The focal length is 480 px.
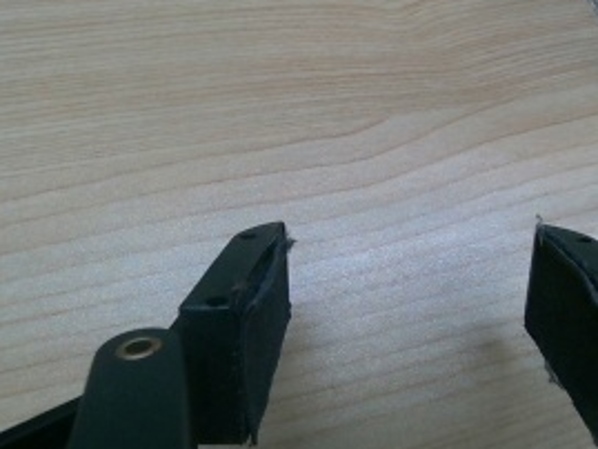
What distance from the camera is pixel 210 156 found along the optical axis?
5.50 inches

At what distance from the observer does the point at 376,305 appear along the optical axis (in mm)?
114

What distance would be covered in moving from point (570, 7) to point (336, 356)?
14.8 cm

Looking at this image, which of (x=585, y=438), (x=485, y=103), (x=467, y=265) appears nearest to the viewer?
(x=585, y=438)

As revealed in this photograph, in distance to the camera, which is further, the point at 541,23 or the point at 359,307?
the point at 541,23

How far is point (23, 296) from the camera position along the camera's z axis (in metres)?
0.124

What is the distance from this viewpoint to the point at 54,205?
13.6cm

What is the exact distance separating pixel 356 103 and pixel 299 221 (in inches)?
1.73

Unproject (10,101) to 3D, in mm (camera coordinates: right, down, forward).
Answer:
(-84, -36, 155)

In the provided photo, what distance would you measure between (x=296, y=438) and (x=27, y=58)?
142mm

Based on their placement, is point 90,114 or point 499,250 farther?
point 90,114

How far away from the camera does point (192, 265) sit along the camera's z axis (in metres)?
0.124

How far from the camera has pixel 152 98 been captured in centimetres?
15.2

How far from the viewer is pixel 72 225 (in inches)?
5.21

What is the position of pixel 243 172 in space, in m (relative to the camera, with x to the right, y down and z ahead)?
(-0.015, -0.014, 0.136)

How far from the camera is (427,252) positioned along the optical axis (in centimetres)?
12.0

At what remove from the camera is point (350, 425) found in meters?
0.102

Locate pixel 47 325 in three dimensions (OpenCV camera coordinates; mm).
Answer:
(-58, 24, 119)

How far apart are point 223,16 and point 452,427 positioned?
0.145 meters

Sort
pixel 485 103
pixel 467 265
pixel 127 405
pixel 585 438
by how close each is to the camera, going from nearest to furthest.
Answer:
pixel 127 405
pixel 585 438
pixel 467 265
pixel 485 103

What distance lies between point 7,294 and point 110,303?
25mm

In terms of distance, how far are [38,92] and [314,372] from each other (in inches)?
4.67

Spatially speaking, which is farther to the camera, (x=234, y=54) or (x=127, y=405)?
(x=234, y=54)
